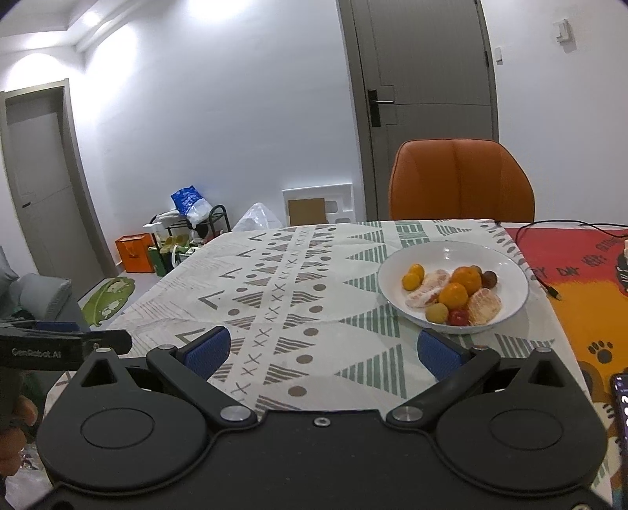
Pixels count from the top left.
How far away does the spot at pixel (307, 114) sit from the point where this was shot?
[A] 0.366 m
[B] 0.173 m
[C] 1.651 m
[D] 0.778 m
C
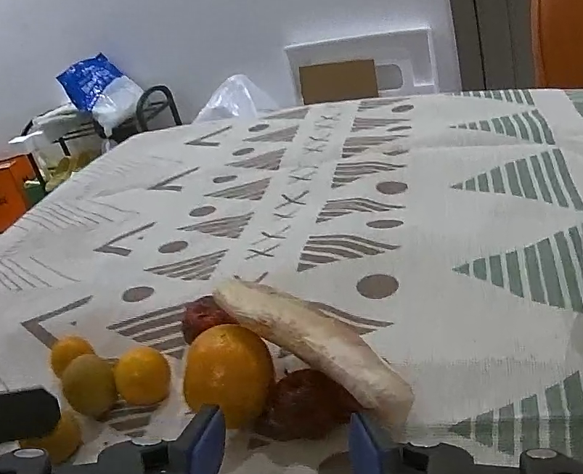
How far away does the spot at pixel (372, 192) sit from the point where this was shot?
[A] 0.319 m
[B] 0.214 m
A
